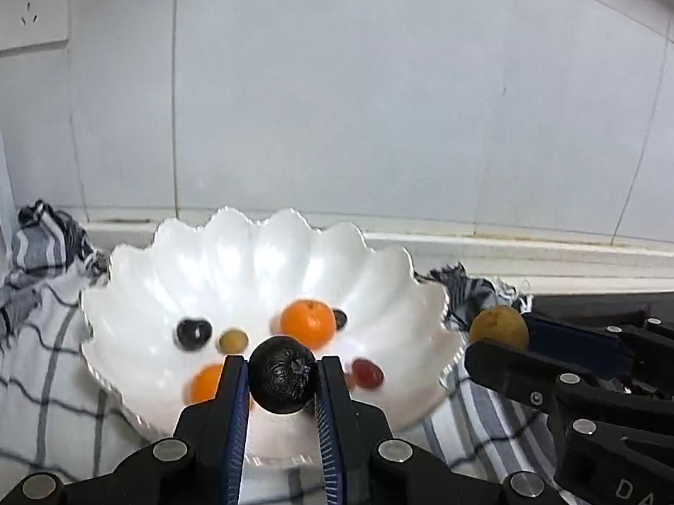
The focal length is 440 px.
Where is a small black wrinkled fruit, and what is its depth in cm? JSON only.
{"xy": [280, 369], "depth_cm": 11.9}
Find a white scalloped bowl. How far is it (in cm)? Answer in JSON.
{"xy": [233, 273], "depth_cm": 41.8}
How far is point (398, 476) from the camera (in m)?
0.069
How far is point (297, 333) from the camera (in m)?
0.348
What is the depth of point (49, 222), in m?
0.397
